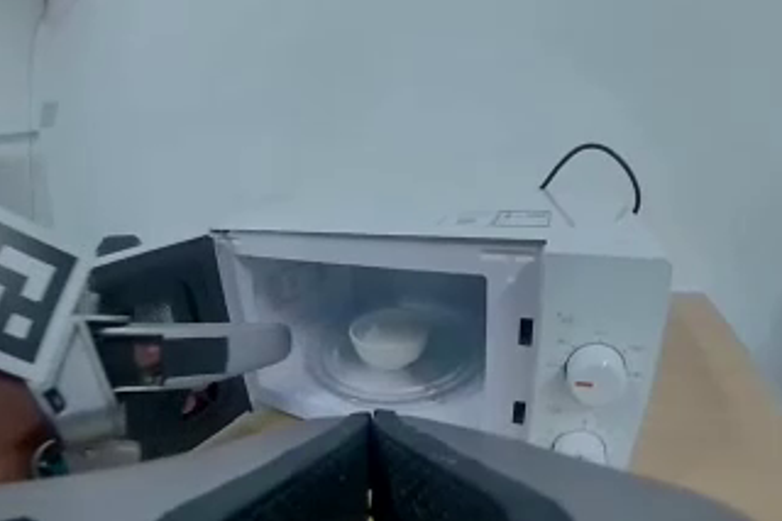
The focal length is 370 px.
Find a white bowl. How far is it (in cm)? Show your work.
Position in the image: (389, 333)
Edge pixels: (355, 348), (428, 330)
Apparent size = √((428 - 355)² + (348 - 330)²) = 75 px
Actual size ≈ 8.8 cm
Depth = focal length · actual size / apparent size = 370 · 8.8 / 75 = 43.4 cm
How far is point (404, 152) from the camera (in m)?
0.849
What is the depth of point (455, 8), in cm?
72.1
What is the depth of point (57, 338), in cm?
12.8
